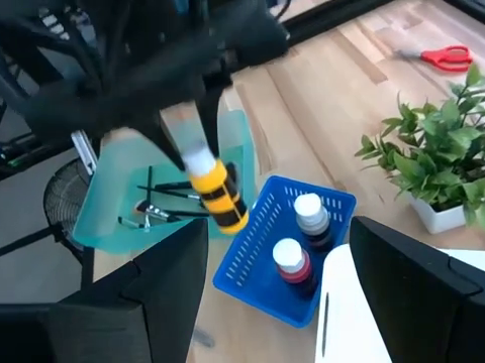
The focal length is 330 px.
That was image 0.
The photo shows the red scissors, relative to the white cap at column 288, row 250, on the right.
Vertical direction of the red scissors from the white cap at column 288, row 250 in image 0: up
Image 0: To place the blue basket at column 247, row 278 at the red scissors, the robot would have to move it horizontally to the right in the image.
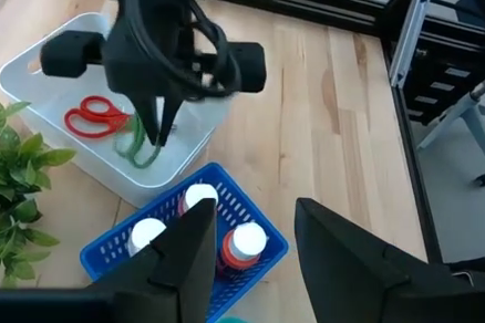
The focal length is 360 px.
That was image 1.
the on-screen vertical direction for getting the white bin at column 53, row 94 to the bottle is down
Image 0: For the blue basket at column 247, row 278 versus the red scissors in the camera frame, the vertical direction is down.
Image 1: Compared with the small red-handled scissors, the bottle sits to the right in the photo.
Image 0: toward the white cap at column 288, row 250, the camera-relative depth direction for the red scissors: closer
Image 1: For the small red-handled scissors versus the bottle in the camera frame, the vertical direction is up.
